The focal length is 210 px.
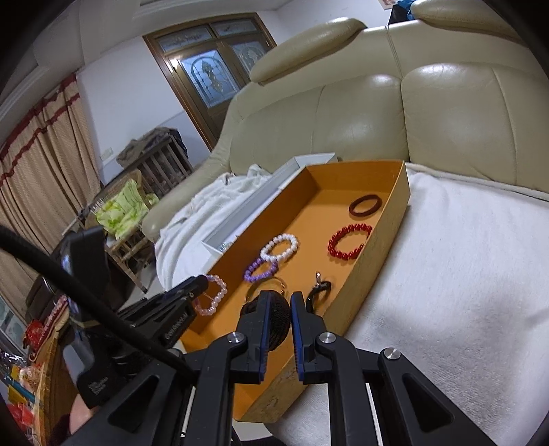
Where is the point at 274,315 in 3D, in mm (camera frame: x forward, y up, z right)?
(112, -40, -2)

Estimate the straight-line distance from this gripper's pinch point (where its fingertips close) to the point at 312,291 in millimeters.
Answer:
126

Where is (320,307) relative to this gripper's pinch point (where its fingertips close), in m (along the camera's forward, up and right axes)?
(0.106, -0.039, 0.048)

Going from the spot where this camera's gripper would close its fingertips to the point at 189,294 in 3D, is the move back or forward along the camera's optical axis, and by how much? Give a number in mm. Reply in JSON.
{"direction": "forward", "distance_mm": 67}

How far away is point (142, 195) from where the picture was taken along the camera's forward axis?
1253mm

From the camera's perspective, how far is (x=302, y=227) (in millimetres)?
358

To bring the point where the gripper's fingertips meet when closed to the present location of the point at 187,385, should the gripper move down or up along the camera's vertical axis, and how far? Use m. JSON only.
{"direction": "down", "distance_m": 0.018}

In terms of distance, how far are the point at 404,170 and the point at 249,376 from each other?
0.979ft

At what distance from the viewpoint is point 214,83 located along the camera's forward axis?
94.38 inches

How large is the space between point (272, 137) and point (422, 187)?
0.49 metres

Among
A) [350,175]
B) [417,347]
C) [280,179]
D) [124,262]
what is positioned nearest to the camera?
[417,347]

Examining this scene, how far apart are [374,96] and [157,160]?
76.88 inches

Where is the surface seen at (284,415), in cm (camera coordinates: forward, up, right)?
(16.5, -18.0, 0.6)

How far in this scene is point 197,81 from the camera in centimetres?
221.2

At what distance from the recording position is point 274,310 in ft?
0.37

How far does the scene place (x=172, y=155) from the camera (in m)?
1.76

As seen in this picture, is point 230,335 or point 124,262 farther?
point 124,262

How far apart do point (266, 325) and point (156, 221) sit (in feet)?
2.81

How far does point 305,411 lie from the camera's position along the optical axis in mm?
159

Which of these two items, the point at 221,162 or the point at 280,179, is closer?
the point at 280,179

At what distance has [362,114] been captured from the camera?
405 millimetres

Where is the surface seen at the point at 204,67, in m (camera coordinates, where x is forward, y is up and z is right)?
(2.195, 2.597, -1.098)

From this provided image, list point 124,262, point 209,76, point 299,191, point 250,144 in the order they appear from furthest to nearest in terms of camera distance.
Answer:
point 209,76 → point 124,262 → point 250,144 → point 299,191

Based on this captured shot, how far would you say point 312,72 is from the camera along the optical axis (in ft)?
1.75

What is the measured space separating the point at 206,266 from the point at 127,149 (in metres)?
2.13

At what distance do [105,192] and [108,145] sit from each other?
0.91 meters

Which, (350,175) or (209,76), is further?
(209,76)
